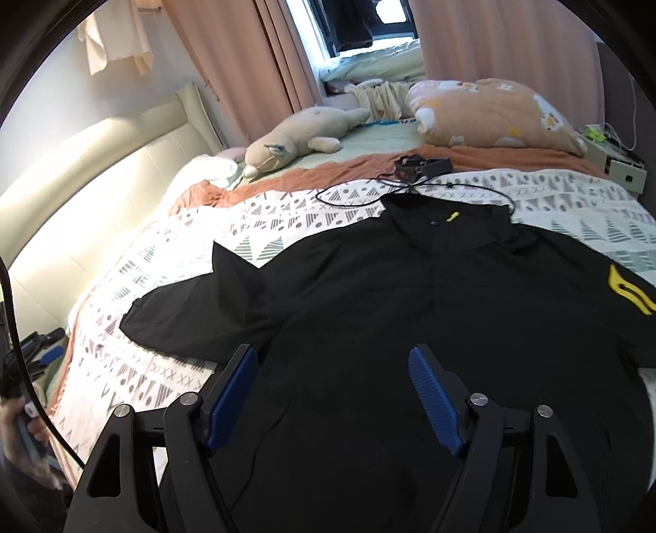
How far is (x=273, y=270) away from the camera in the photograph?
16.96 inches

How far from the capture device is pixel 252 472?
19.5cm

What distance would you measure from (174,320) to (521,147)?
1070mm

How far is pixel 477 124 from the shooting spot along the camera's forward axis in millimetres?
590

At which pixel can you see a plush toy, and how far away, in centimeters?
(295,142), 93.3 centimeters

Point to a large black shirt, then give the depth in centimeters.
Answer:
(410,328), 27.7 centimeters

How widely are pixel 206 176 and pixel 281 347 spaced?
1.038 metres

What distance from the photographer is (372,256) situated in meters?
0.380

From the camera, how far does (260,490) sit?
178 millimetres

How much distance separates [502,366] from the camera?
205 millimetres

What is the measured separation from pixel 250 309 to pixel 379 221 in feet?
0.865

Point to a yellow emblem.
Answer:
(629, 289)

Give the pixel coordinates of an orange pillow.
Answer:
(492, 113)

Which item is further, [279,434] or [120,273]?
[120,273]

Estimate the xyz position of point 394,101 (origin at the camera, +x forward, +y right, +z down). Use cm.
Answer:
(108.3, 34.2, -98.0)

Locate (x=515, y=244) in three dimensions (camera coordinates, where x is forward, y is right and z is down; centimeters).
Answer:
(30.8, 28.2, -5.6)

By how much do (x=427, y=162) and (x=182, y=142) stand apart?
134.3 cm

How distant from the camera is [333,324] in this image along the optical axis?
31.4 centimetres

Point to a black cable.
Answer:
(350, 206)

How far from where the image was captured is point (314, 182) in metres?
0.708

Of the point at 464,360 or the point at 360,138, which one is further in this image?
the point at 360,138

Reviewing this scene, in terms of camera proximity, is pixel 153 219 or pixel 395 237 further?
pixel 153 219
